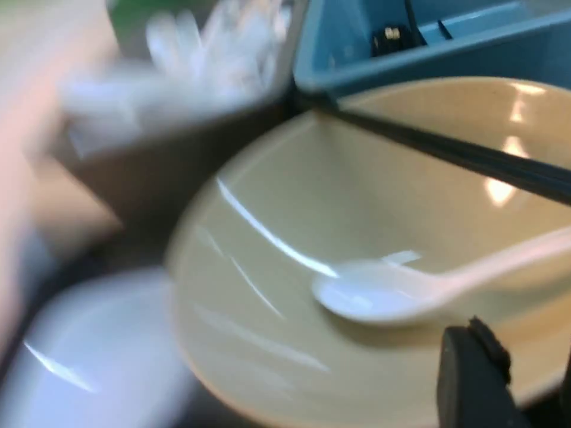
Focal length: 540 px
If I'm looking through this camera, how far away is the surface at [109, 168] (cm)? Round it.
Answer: 42 centimeters
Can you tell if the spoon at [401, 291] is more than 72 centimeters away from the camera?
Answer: nope
